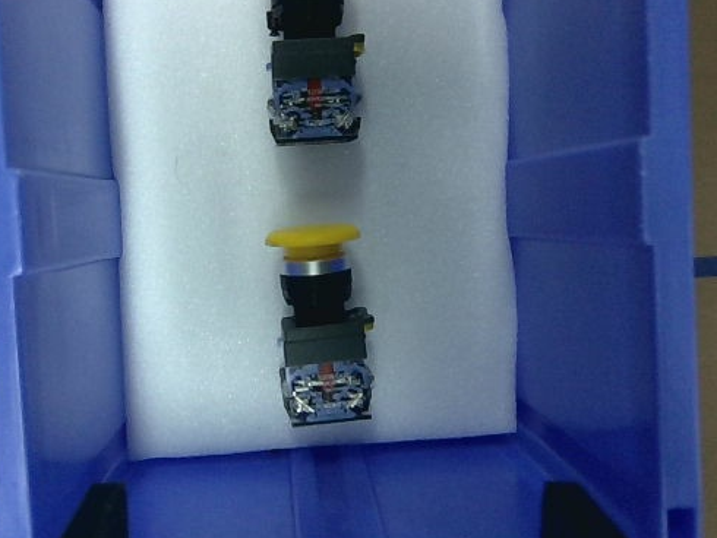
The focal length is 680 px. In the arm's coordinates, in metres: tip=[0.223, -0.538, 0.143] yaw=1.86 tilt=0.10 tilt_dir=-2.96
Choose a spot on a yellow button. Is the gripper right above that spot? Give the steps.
Yellow button: pixel (318, 323)
Spot straight below the gripper: (318, 394)
Error right in the image ≈ 0.000 m
Error up in the image ≈ 0.028 m
Image right, in the arm's axes = (cos(yaw), sin(yaw)) = (cos(1.86), sin(1.86)) = (-0.285, 0.958)
Image up, in the arm's axes = (-sin(yaw), cos(yaw)) = (-0.958, -0.285)
Move = error right * image right + error up * image up = 0.000 * (-0.285, 0.958) + 0.028 * (-0.958, -0.285) = (-0.027, -0.008) m
Target = tip + move = (0.223, -0.538) + (-0.027, -0.008) = (0.196, -0.546) m
Length of the move = sqrt((-0.027)^2 + (-0.008)^2) = 0.028 m
Lined up (within 0.02 m)? 0.028 >= 0.02, so no
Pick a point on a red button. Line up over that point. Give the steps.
Red button: pixel (312, 38)
Spot straight below the gripper: (318, 394)
Error right in the image ≈ 0.000 m
Error up in the image ≈ 0.140 m
Image right, in the arm's axes = (cos(yaw), sin(yaw)) = (cos(1.86), sin(1.86)) = (-0.285, 0.958)
Image up, in the arm's axes = (-sin(yaw), cos(yaw)) = (-0.958, -0.285)
Move = error right * image right + error up * image up = 0.000 * (-0.285, 0.958) + 0.140 * (-0.958, -0.285) = (-0.134, -0.040) m
Target = tip + move = (0.223, -0.538) + (-0.134, -0.040) = (0.089, -0.578) m
Length of the move = sqrt((-0.134)^2 + (-0.040)^2) = 0.140 m
Lined up before the move (within 0.02 m)? 0.140 >= 0.02, so no
